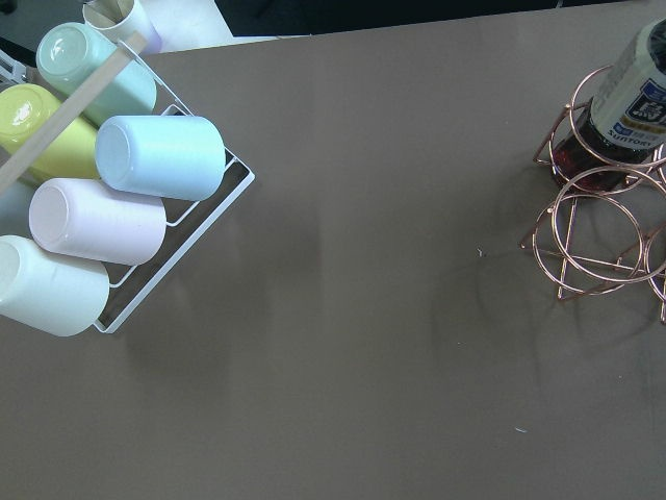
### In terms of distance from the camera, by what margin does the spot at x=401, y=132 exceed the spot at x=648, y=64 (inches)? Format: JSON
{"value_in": 8.3}

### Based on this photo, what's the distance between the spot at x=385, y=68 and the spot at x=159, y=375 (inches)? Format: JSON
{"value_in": 15.9}

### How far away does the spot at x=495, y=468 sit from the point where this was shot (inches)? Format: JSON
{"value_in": 16.9}

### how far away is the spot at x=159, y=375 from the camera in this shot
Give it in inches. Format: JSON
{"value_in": 19.4}

